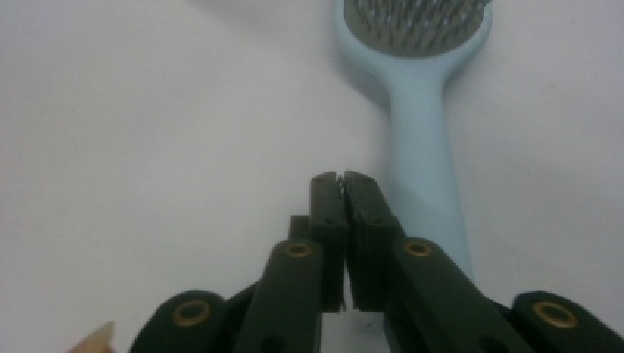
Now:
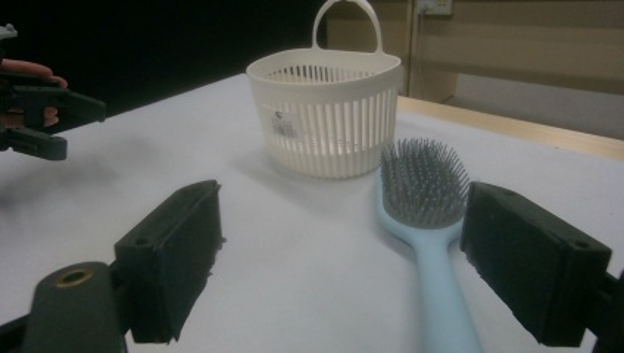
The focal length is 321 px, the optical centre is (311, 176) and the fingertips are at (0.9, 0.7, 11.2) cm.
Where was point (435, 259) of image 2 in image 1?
[420, 106]
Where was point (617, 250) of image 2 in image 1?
out of view
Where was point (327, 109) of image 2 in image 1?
out of view
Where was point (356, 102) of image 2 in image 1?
out of view
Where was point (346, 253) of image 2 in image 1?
[288, 99]
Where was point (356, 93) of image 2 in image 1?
out of view
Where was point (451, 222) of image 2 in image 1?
[455, 43]
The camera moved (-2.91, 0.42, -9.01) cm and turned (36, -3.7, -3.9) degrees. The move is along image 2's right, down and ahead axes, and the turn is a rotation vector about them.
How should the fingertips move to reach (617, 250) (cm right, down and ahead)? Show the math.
In image 1: out of view, so can't triangulate
Depth by eye ~ 22.0 cm
Right of the camera = (x - centre x) * depth / focal length = (617 - 311) * 22.0 / 321 = 21.0 cm
Down from the camera = (y - centre y) * depth / focal length = (250 - 176) * 22.0 / 321 = 5.1 cm
Offset = (right, down, depth) - fingertips = (21.0, 5.1, 22.0) - (0.9, 0.7, 11.2) = (20.1, 4.4, 10.8) cm
Between the fingers? no
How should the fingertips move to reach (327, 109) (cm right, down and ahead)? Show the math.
In image 1: out of view, so can't triangulate
Depth by eye ~ 27.8 cm
Right of the camera = (x - centre x) * depth / focal length = (327 - 311) * 27.8 / 321 = 1.4 cm
Down from the camera = (y - centre y) * depth / focal length = (109 - 176) * 27.8 / 321 = -5.8 cm
Offset = (right, down, depth) - fingertips = (1.4, -5.8, 27.8) - (0.9, 0.7, 11.2) = (0.5, -6.5, 16.6) cm
Between the fingers? no
